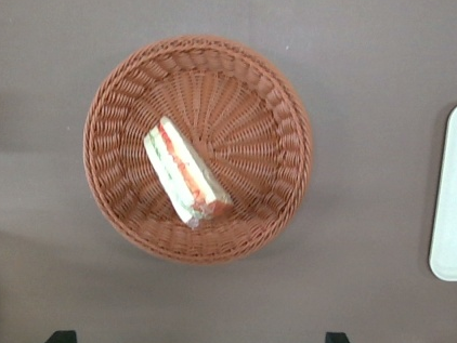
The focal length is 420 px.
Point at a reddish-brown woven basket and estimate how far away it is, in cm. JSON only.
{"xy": [255, 121], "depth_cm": 57.1}
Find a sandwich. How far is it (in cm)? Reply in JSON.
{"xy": [185, 171], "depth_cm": 50.4}
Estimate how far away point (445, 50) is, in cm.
55.8
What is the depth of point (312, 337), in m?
0.656
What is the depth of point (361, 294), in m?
0.640
